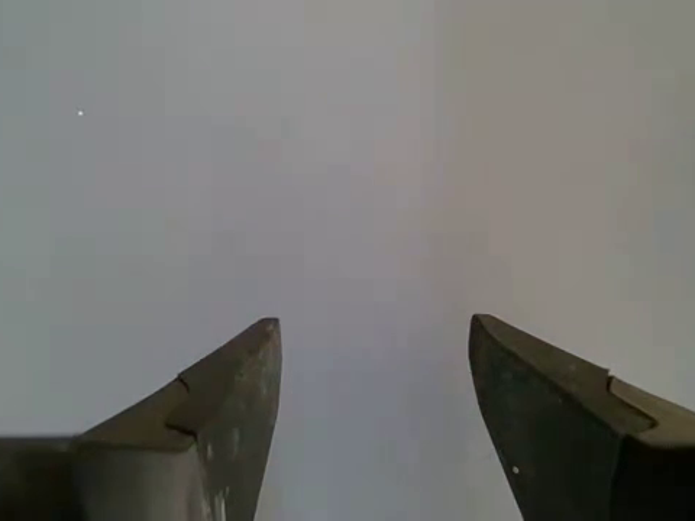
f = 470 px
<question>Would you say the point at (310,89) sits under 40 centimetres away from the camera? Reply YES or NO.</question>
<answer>YES</answer>
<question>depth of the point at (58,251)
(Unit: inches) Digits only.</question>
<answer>6.7</answer>
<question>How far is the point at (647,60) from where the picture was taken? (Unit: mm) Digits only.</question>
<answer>173</answer>
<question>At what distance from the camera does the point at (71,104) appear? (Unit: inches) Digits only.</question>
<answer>7.1</answer>
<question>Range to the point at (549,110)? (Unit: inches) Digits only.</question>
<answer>6.8</answer>
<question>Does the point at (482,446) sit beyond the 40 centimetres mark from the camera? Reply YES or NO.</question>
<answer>NO</answer>
